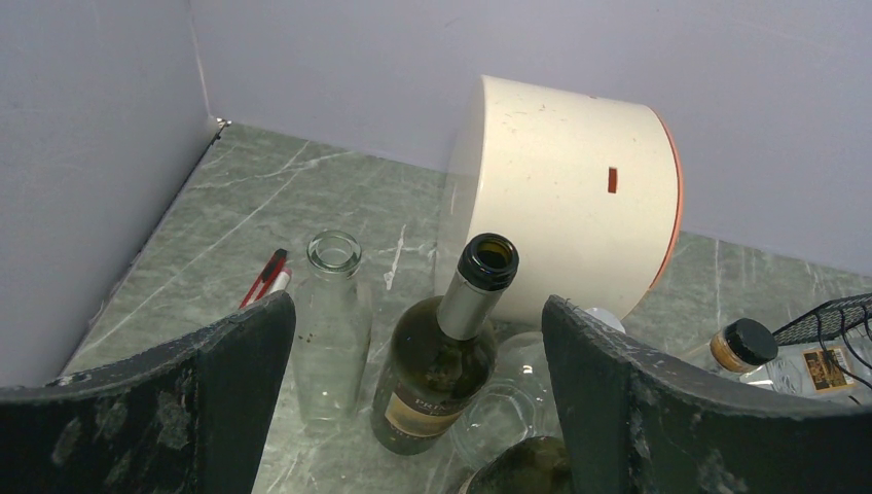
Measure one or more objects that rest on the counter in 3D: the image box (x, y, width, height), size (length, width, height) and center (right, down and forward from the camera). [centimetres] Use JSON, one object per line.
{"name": "green wine bottle", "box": [370, 234, 148, 221], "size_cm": [6.7, 5.3, 29.0], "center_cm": [-0.8, 10.0, 32.4]}

